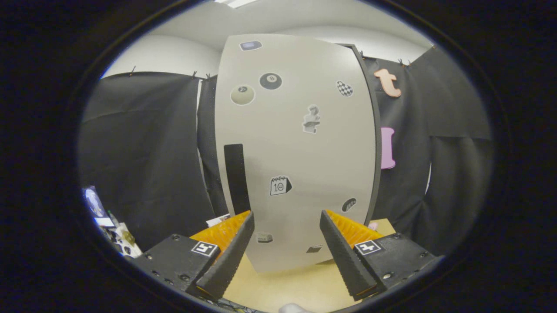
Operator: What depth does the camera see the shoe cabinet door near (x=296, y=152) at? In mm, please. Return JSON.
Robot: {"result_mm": 249}
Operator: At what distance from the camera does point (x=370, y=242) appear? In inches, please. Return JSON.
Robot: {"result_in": 2.8}
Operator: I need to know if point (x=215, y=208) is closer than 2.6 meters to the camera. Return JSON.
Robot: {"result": true}
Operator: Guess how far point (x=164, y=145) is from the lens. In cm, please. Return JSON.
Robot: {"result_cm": 82.9}
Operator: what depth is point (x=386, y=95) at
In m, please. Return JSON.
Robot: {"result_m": 0.689}
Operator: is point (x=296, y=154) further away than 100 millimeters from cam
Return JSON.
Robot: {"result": true}
